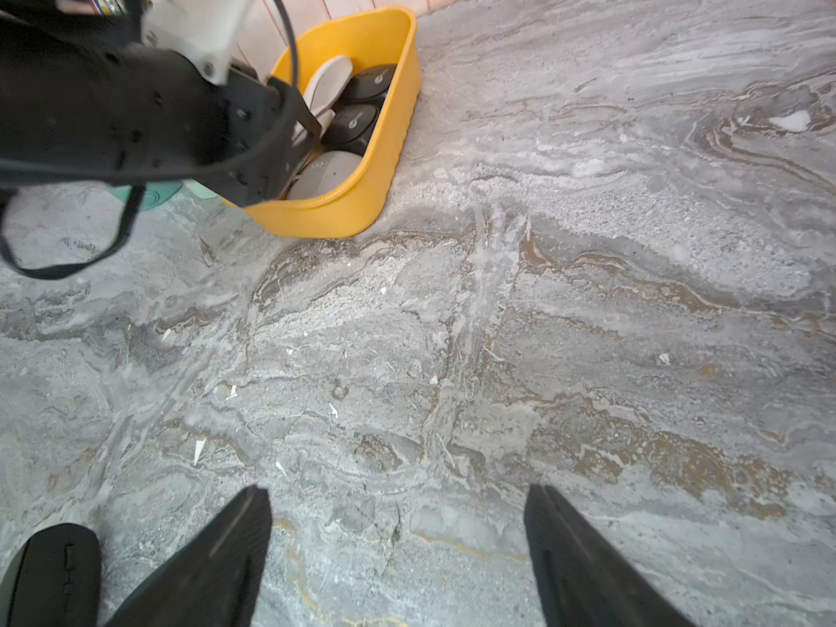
L/R of the black mouse at (47,594) w.r.t. gripper: Left
the shallow yellow plastic storage box at (372,37) left/right from fingers: 34 millimeters left
forward gap from the jaw tips along the tool axis to the shallow yellow plastic storage box at (372,37): 415 millimeters
